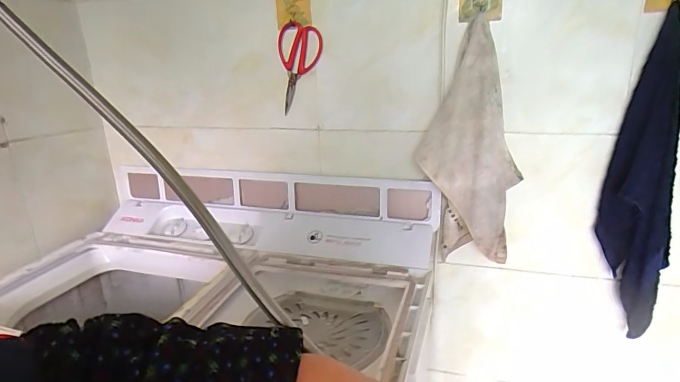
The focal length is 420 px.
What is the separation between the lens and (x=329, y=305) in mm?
820

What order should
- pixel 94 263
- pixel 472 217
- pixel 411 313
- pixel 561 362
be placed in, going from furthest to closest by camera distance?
pixel 94 263 → pixel 561 362 → pixel 472 217 → pixel 411 313

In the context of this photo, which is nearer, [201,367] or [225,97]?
[201,367]

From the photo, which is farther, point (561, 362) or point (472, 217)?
point (561, 362)

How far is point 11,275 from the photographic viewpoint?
3.045 ft

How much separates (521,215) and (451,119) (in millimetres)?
267

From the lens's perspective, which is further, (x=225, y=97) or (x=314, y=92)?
(x=225, y=97)

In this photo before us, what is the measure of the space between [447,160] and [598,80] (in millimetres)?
301

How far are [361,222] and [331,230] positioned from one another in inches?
2.67

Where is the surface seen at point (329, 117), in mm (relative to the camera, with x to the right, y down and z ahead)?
(-22, -162, 914)

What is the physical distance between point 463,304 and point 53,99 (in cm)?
99.2

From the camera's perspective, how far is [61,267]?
100.1cm

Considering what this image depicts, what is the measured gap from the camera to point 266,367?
317 millimetres

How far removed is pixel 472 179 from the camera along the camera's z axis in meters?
0.795

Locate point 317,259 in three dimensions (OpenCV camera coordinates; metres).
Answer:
(-0.045, 0.144, 0.873)

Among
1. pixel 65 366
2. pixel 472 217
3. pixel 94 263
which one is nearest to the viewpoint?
pixel 65 366

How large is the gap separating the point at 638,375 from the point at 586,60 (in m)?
0.687

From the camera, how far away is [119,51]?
1.068 m

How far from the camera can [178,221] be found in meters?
1.088

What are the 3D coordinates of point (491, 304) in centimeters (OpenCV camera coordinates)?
(34.6, 25.9, 93.1)

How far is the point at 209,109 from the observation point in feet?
3.427

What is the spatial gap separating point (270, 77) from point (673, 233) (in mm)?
915

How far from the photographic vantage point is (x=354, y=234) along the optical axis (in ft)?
2.936
